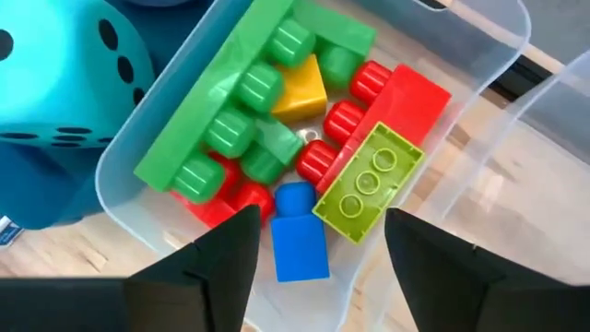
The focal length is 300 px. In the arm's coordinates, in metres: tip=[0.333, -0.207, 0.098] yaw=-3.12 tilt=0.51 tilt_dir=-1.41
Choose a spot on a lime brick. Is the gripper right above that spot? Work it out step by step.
Lime brick: at (369, 181)
Spot straight below the gripper: (322, 214)
Error right in the image ~ 0.026 m
Error up in the image ~ 0.019 m
Image right, in the arm's axes = (cos(yaw), sin(yaw)) = (cos(-3.12), sin(-3.12)) = (-1.000, -0.022)
Image up, in the arm's axes = (-sin(yaw), cos(yaw)) = (0.022, -1.000)
Move = error right * image right + error up * image up = 0.026 * (-1.000, -0.022) + 0.019 * (0.022, -1.000) = (-0.026, -0.020) m
Goal = tip + move = (0.333, -0.207) + (-0.026, -0.020) = (0.307, -0.227) m
Distance to move = sqrt((-0.026)**2 + (-0.020)**2) = 0.033 m
Lined up (within 0.02 m)? 0.033 >= 0.02, so no
